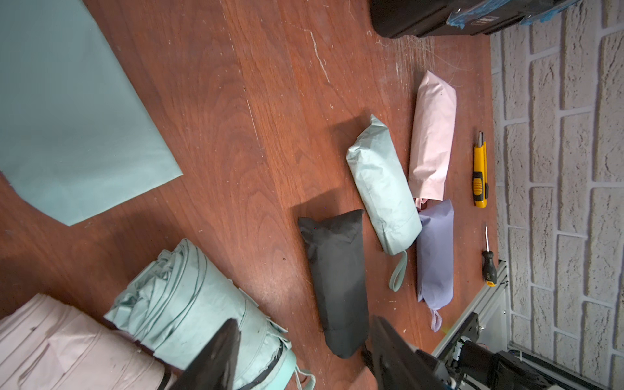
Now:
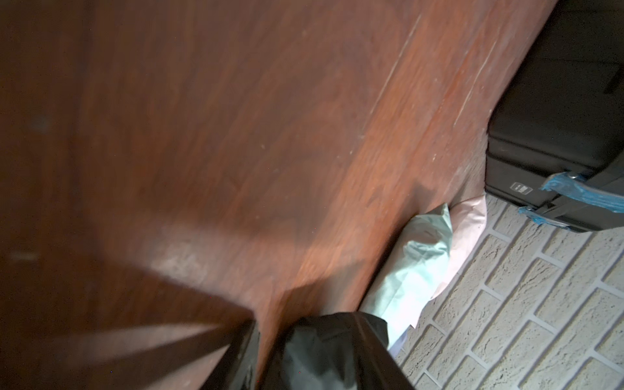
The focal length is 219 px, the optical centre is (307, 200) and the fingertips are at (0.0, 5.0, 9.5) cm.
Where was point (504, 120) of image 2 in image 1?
[386, 25]
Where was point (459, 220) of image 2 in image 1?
[422, 103]
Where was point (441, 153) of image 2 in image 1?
[337, 98]
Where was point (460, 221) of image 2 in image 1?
[423, 102]
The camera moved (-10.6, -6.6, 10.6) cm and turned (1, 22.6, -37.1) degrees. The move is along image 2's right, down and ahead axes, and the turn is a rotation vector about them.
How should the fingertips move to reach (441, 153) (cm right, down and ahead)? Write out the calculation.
In image 1: (337, 98)
Lens distortion: small
Without the rotation = (337, 98) rotated by (-1, -22.6, 37.1) degrees = (309, 116)
Parallax in x = 309 - 441 = -132 px
Pixels from centre = 309 - 307 = 2 px
Depth = (focal length · move right - pixels from centre · move ahead) / parallax = (219 · (-10.6) - 2 · 10.6) / (-132) = (-2321.4 - 21.2) / (-132) = -2342.6 / (-132) = 17.7 cm
Right of the camera ≈ 10.9 cm
Down from the camera ≈ -3.6 cm
Offset = (right, down, depth) - fingertips = (10.9, -3.6, 17.7) - (0.0, 5.0, 9.5) = (10.9, -8.6, 8.2) cm
Between the fingers? no
